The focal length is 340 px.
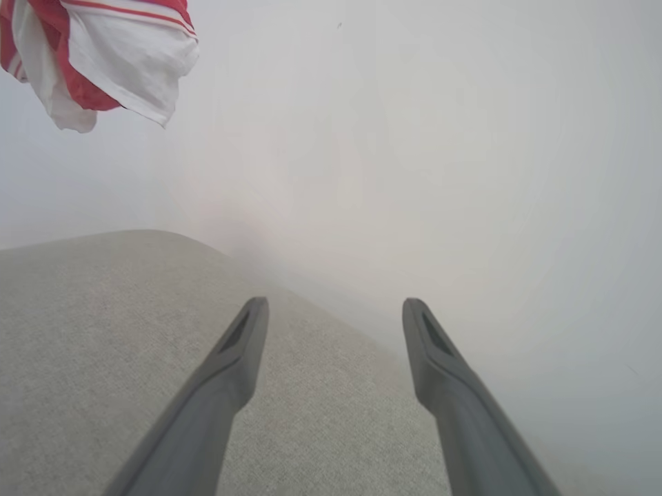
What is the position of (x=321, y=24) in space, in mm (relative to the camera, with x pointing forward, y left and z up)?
(504, 15, 331)

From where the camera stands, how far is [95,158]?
853mm

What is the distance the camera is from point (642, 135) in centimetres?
32.1

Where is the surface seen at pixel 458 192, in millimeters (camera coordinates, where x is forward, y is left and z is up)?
(437, -162, 70)

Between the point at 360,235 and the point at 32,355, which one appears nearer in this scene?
the point at 32,355

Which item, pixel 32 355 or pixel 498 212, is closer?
pixel 32 355

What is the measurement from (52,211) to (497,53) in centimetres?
98.3

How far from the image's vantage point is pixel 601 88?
1.082ft

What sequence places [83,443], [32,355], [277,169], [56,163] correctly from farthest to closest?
[56,163] → [277,169] → [32,355] → [83,443]

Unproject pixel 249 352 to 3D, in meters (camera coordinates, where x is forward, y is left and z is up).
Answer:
(0.086, 0.020, -0.026)

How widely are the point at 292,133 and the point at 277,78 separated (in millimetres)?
96

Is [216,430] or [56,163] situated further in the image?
[56,163]

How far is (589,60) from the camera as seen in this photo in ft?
1.080

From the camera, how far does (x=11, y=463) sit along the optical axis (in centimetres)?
18.4

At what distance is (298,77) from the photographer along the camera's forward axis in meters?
0.553

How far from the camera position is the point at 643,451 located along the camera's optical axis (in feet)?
1.227

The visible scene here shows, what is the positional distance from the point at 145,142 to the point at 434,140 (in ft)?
2.721

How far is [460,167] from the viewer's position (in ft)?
1.408

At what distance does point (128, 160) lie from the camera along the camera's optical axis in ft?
2.995

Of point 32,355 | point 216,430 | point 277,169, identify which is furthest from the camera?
point 277,169

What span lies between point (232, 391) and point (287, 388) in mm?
207

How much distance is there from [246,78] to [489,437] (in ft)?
2.270

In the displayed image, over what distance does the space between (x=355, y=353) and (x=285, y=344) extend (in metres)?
0.069
